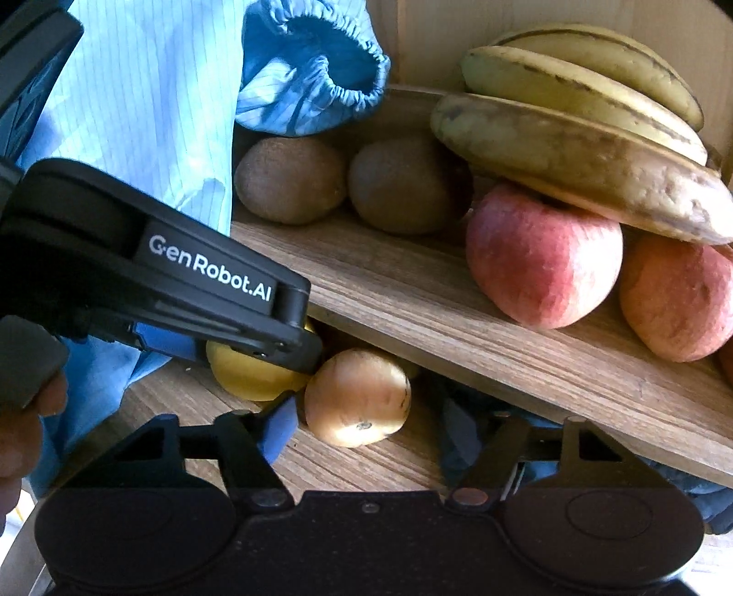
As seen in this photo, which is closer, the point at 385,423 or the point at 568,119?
the point at 568,119

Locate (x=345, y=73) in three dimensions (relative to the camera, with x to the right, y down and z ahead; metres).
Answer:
(-0.012, -0.114, 0.130)

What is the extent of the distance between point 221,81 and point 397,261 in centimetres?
12.2

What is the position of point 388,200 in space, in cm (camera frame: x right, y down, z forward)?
(0.8, -5.4, 15.1)

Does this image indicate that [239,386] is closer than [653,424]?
No

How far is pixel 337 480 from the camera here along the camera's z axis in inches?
6.03

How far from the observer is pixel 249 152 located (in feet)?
0.53

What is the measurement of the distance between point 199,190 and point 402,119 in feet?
0.34

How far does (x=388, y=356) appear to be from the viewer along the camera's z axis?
0.506ft

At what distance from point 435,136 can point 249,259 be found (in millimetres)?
95

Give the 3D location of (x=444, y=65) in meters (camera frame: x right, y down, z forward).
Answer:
(0.040, -0.137, 0.146)

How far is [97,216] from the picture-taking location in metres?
0.05

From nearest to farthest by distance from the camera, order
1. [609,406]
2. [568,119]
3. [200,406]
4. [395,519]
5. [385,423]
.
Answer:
1. [395,519]
2. [568,119]
3. [609,406]
4. [385,423]
5. [200,406]

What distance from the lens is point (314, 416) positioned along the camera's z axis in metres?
0.15

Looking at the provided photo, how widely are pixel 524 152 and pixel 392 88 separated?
0.11 m

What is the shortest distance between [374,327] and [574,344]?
0.271 feet

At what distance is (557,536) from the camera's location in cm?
4.1

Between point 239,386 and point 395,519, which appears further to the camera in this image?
point 239,386

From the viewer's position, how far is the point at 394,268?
0.504 feet

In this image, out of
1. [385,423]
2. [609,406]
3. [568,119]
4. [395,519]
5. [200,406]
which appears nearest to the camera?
[395,519]

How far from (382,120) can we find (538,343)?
130 millimetres

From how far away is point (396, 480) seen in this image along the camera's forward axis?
153 millimetres

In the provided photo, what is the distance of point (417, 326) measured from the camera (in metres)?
0.13
